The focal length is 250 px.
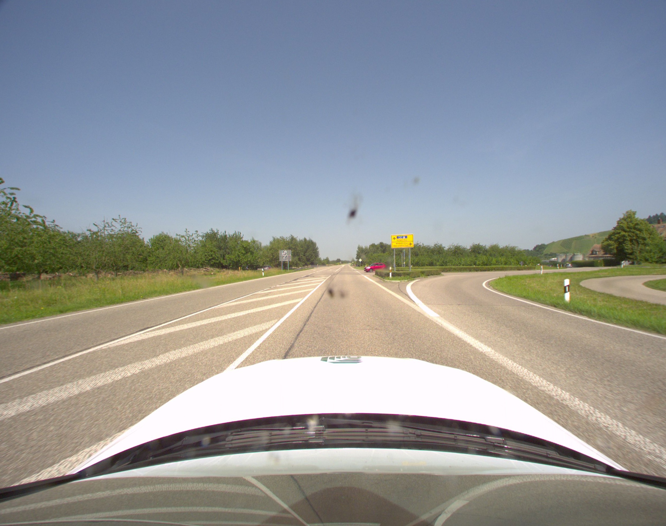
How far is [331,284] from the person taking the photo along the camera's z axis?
60.2 feet

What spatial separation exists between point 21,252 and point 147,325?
14908 mm

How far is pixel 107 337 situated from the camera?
216 inches

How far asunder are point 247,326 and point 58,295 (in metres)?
11.1

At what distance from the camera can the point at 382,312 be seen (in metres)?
7.66

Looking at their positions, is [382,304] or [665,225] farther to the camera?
[665,225]

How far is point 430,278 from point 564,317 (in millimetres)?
16867

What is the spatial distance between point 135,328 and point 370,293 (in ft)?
29.8

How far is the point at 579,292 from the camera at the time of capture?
1321 cm

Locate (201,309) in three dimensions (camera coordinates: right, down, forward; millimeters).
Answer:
(-4802, 1655, 8797)

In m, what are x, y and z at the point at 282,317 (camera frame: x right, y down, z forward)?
(-1.58, 1.58, 7.13)

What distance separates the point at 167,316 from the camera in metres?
7.61

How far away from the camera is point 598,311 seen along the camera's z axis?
6851 mm

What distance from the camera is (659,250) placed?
53.8 m

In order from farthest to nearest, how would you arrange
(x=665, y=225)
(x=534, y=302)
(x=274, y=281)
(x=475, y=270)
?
(x=665, y=225) → (x=475, y=270) → (x=274, y=281) → (x=534, y=302)

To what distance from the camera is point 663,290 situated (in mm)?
13981

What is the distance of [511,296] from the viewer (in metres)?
10.7

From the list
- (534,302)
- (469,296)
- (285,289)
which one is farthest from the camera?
(285,289)

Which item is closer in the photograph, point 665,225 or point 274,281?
point 274,281

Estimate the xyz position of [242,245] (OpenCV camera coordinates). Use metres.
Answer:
(-18.14, -3.03, 47.47)

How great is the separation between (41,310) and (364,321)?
11350 millimetres

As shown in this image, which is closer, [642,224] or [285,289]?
[285,289]

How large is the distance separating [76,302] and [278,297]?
27.9ft
